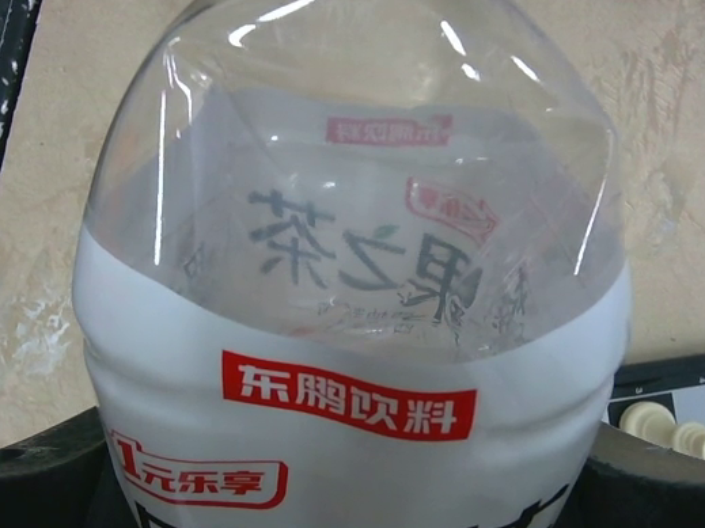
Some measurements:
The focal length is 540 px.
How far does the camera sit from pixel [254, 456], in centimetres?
6.0 centimetres.
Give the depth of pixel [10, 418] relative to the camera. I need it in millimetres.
248 millimetres.
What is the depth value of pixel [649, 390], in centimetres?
26.3 centimetres.
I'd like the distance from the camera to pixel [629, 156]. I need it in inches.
11.7 inches.
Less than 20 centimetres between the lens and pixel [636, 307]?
Nope.
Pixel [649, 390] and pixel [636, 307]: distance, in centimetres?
4.7 centimetres.
